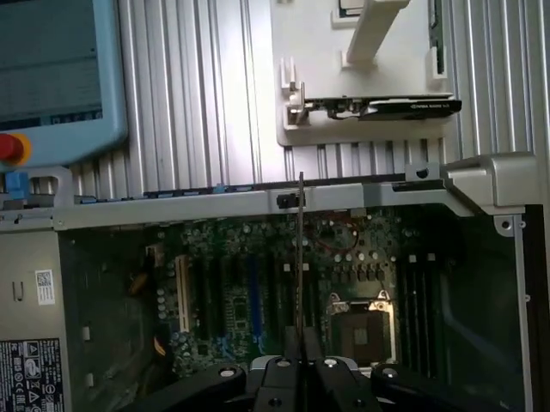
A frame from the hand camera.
[request] Between pixel 104,196 and pixel 101,138, how far is it?
A) 54 mm B) 76 mm
[reply] B
[request] Report the point-to-point distance between pixel 77,238 and pixel 429,21.
A) 235 mm B) 427 mm
[reply] B
[request] Estimate the camera's range to pixel 429,21.
A) 1149 mm B) 553 mm C) 797 mm D) 384 mm
[reply] D
[request] is pixel 104,196 further away than 200 mm from cam
A) No B) Yes
[reply] B
[request] Pixel 44,360 and pixel 45,99: which one is nearer to the camera?
A) pixel 45,99 B) pixel 44,360
[reply] B
[request] For this image, determine the depth of pixel 77,238.
A) 136 mm B) 191 mm C) 97 mm D) 268 mm
[reply] D
[request] Based on this photo, what's the distance between pixel 44,360 and pixel 405,260?
A) 94 mm B) 347 mm C) 669 mm D) 180 mm
[reply] B
[request] Distance of pixel 405,260 from camera < 900 mm?
A) No B) Yes
[reply] B
